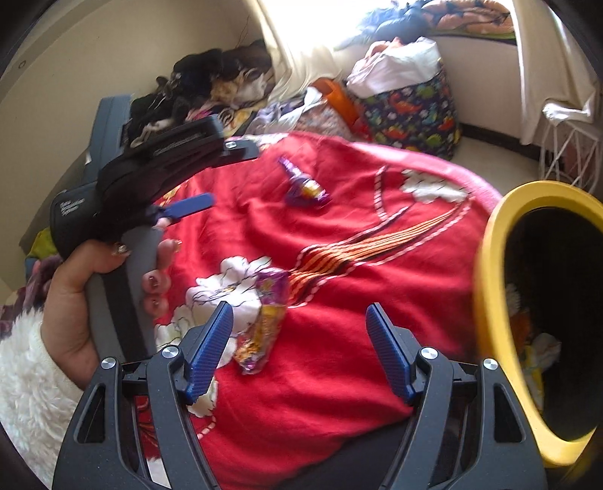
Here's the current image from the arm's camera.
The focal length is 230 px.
- what is distance between the surface at 201,76 and the surface at 324,122
Give it in centimetres. No need to be exact.
- 99cm.
- Range to the surface at 259,248? Give it in centimetres. No need to be exact.
- 26cm.
- The surface at 201,76: less than 70cm from camera?
- No.
- i need the depth for the surface at 398,377
Give it in centimetres. No need to be exact.
- 7cm.
- Am I right that the surface at 138,235 is closer to the camera than the surface at 324,122, or not?
- Yes.
